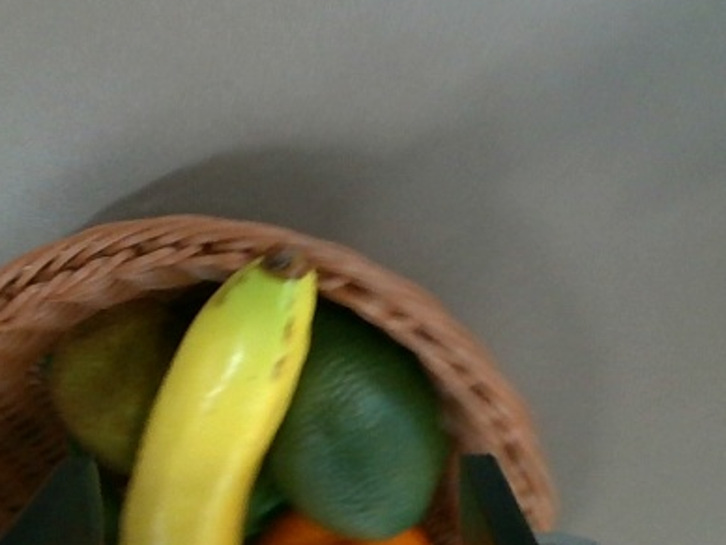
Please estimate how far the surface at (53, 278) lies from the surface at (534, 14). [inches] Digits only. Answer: 7.8
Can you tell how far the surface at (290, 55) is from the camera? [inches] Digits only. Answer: 10.8
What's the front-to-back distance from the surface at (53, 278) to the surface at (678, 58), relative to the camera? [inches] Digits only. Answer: 1.8
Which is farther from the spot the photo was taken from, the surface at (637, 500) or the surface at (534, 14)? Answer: surface at (637, 500)
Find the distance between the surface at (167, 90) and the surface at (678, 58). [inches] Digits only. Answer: 7.8
